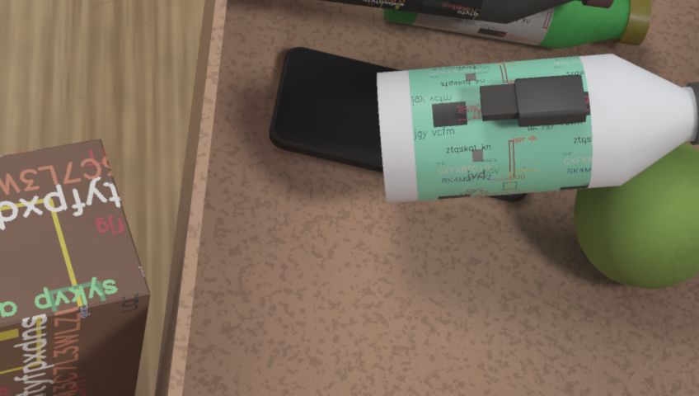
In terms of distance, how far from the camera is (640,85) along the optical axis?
562mm

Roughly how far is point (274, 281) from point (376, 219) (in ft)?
0.224

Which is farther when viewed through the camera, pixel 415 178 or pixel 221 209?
pixel 221 209

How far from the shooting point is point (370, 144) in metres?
0.654

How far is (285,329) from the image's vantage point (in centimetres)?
59.1

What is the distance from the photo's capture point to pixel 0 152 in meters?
0.616

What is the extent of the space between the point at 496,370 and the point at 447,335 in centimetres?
3.0

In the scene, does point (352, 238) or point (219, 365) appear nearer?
point (219, 365)

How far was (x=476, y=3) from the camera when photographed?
636 millimetres

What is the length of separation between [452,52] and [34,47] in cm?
23.8

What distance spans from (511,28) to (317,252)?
0.608 ft

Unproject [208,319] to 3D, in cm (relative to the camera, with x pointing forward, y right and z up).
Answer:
(58.5, -6.8, -5.8)

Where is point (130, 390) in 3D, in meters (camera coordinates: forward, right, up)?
(0.464, -0.083, -0.073)

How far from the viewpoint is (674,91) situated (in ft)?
1.873

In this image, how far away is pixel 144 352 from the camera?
572mm

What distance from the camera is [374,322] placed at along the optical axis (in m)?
0.604

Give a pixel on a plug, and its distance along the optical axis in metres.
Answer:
(536, 101), 0.544 metres

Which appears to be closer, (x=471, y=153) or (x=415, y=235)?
(x=471, y=153)
